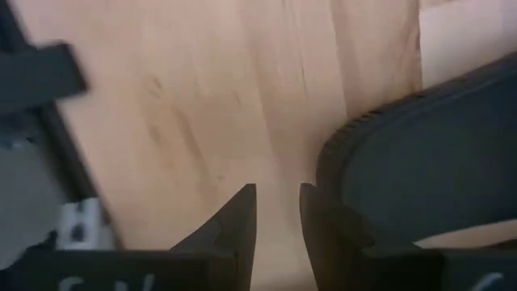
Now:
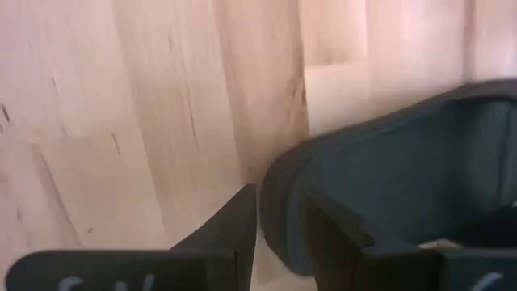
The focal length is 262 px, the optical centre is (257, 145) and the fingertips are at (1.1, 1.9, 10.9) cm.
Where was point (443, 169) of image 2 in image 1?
out of view
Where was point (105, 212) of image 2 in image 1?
[232, 163]
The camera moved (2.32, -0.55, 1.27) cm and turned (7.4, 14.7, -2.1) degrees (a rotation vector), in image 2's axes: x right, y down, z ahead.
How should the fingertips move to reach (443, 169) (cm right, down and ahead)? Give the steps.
Same point in image 1: out of view, so can't triangulate
Depth ≈ 18.5 cm
Right of the camera ≈ 13.3 cm
Down from the camera ≈ 1.7 cm
From the fingertips = (right, down, depth) - fingertips = (13.3, 1.7, 18.5) - (1.1, 1.9, 10.9) = (12.2, -0.2, 7.6) cm
Between the fingers? no
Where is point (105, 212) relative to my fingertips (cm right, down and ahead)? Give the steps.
Same point in image 1: (232, 163)
Lens distortion: small
Without the rotation = (232, 163) rotated by (-7.4, -14.7, 2.1) degrees = (158, 198)
Shift in x = 158 - 105 = 53 px
Pixels from centre = 158 - 257 = -99 px
Depth = (focal length * move right - pixels from centre * move ahead) / shift = (262 * 2.32 - (-99) * 1.27) / 53 = (607.84 - (-125.73)) / 53 = 733.57 / 53 = 13.8 cm
Right of the camera = (x - centre x) * depth / focal length = (105 - 257) * 13.8 / 262 = -8.0 cm
Down from the camera = (y - centre y) * depth / focal length = (212 - 145) * 13.8 / 262 = 3.5 cm
From the fingertips = (right, down, depth) - fingertips = (-8.0, 3.5, 13.8) - (1.1, 1.9, 10.9) = (-9.1, 1.6, 2.9) cm
Between the fingers? no
